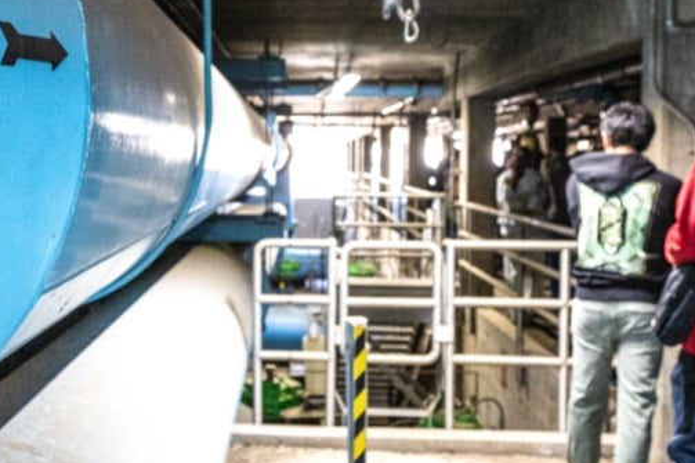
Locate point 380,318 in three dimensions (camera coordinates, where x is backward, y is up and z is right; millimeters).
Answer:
(-10612, -1032, 335)

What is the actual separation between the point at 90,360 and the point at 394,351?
36.9ft

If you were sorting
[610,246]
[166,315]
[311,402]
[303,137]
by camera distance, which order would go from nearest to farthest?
[166,315]
[610,246]
[311,402]
[303,137]

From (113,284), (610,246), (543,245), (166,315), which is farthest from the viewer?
(543,245)

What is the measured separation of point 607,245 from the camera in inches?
157

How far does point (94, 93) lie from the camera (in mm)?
853

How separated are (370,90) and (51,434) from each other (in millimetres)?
11954

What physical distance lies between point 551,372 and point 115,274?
7.99 m

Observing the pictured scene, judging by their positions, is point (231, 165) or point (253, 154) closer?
point (231, 165)

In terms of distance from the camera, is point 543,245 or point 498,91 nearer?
point 543,245

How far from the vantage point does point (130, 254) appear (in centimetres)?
161

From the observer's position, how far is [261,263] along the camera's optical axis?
16.8 feet

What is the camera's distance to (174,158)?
4.94 ft

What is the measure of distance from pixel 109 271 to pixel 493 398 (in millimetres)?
9183

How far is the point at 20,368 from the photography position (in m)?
2.41

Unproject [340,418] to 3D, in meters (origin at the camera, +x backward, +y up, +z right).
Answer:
(-8.35, -1.76, -0.11)

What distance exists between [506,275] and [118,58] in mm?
10051

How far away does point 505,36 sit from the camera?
31.2 feet

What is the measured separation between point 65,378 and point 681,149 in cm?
414

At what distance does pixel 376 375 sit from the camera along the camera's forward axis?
12493mm

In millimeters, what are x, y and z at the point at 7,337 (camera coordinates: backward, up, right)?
(-817, -107, -338)

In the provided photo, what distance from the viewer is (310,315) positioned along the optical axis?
13.3m

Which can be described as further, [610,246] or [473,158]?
[473,158]
